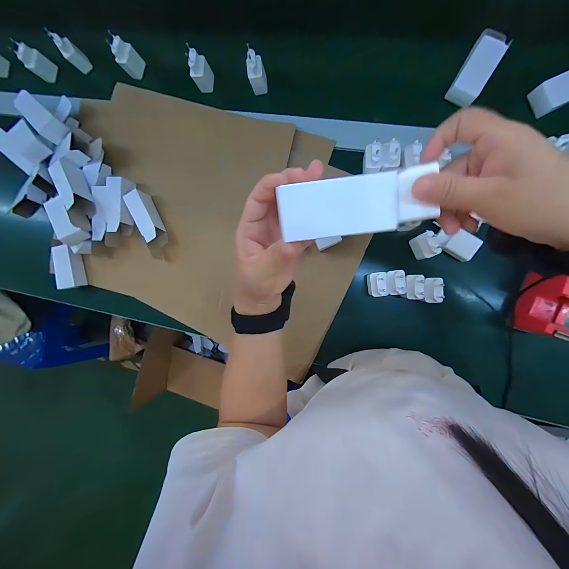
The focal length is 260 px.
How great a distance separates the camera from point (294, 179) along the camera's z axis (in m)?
0.200

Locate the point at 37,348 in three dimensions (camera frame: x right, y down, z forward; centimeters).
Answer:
(-89.3, 23.3, 93.6)

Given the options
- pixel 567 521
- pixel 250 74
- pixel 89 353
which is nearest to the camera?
pixel 567 521

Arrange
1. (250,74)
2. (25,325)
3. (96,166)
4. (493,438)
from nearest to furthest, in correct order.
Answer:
(493,438) → (250,74) → (96,166) → (25,325)

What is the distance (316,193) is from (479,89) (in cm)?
43.8

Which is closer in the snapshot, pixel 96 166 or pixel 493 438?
pixel 493 438

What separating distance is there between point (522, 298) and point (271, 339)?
399 mm

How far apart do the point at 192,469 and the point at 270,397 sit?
0.350 feet

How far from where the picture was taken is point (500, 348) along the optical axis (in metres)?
0.438

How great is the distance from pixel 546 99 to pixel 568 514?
56.0 centimetres

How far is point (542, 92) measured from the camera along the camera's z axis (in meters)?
0.407

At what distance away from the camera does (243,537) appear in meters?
0.150

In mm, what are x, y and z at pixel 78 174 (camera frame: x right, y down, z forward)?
(-401, -214, 504)

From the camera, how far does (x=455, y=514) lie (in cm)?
14.4

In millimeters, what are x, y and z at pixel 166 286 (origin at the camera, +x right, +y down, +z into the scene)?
(-274, 4, 599)

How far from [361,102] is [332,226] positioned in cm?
46.3

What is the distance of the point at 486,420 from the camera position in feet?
0.608

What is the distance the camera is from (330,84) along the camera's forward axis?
52.2 cm

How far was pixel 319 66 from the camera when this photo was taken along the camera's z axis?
513mm

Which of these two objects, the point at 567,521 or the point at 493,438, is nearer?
the point at 567,521

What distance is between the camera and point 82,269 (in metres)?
0.549

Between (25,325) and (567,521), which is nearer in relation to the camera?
(567,521)

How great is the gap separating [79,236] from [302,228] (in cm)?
50.3
